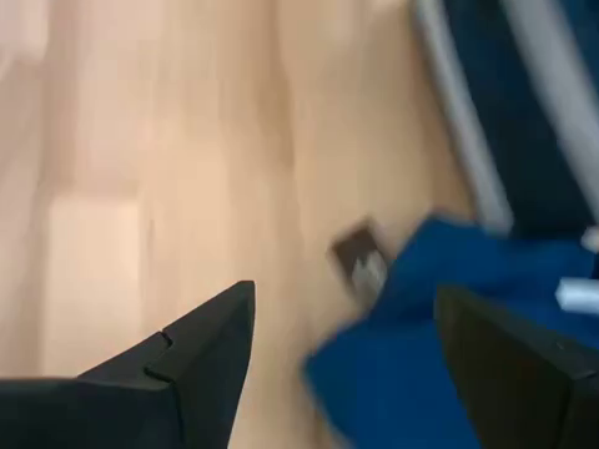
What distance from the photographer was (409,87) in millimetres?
325

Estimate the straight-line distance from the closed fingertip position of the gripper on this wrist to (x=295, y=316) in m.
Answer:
0.135

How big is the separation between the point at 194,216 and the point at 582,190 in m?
0.218

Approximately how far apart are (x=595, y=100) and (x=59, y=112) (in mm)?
281

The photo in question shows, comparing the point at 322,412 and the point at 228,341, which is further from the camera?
the point at 322,412

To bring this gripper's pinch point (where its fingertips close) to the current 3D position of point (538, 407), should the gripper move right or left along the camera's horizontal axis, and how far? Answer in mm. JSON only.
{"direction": "right", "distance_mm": 23}

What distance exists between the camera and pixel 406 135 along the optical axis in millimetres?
309

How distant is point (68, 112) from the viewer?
22.0cm

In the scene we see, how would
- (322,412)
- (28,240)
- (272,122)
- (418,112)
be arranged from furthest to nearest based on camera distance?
(418,112), (272,122), (322,412), (28,240)

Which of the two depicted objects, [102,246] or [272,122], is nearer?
[102,246]

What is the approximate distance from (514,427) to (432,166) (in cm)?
26.3

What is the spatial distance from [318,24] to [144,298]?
0.233 metres

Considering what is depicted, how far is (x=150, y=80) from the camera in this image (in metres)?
0.243

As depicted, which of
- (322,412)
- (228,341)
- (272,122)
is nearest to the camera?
(228,341)

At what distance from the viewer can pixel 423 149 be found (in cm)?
31.2

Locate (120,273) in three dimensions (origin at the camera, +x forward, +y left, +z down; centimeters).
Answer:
(20.9, 9.2, 2.5)

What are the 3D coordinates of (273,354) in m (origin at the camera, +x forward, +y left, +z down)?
(0.227, 0.014, 0.073)

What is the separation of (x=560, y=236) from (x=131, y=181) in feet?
0.830

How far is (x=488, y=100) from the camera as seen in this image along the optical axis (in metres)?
0.281

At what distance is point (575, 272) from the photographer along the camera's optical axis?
8.53 inches

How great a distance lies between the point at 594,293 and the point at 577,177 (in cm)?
6.5

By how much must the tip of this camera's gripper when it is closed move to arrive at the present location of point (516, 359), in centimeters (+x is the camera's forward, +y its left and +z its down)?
(-4.1, -2.3, 0.4)

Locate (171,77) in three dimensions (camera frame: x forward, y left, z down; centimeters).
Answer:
(24.8, 7.8, -8.9)

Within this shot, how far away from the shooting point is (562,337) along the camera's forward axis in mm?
69

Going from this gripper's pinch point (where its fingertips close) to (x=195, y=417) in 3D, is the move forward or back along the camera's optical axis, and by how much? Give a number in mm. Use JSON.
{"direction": "back", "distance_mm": 40}

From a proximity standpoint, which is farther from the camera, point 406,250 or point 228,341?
point 406,250

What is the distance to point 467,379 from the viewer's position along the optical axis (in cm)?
8.5
